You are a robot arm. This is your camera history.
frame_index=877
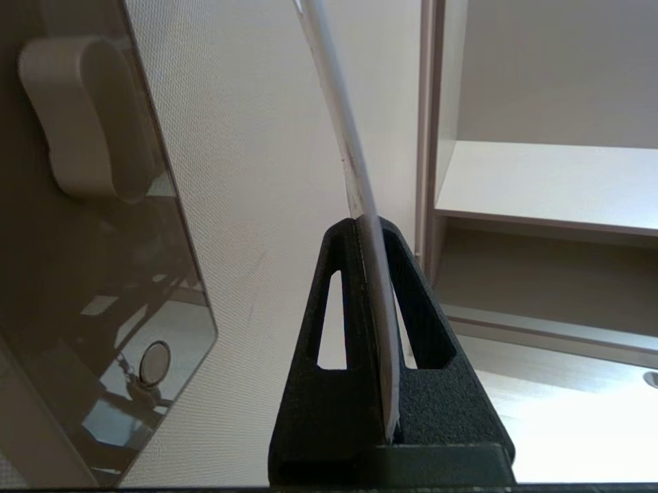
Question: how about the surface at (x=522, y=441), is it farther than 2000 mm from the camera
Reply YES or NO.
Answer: NO

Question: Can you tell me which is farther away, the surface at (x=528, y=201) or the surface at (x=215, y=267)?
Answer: the surface at (x=528, y=201)

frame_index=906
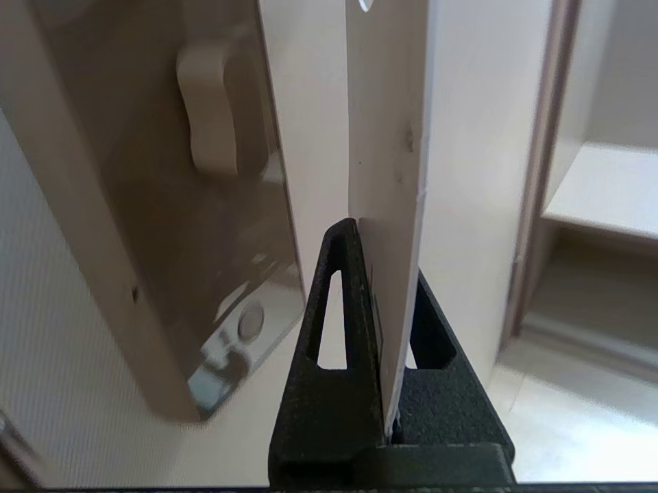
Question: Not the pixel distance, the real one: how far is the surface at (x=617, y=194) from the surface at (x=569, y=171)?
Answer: 130 mm

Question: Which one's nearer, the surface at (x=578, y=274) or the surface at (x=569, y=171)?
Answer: the surface at (x=569, y=171)

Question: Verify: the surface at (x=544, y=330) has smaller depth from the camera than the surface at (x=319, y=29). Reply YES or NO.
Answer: NO

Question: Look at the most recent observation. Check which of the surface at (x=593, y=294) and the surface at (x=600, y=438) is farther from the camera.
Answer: the surface at (x=593, y=294)

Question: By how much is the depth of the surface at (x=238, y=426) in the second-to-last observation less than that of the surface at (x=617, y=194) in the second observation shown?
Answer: 804 mm

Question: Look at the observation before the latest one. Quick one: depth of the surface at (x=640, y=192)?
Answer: 1171 mm

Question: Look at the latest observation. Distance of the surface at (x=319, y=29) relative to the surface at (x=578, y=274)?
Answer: 1387 mm

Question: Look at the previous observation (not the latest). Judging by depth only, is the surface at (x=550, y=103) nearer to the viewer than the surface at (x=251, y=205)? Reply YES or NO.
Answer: NO

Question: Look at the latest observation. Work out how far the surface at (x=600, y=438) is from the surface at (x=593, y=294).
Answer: 451 mm

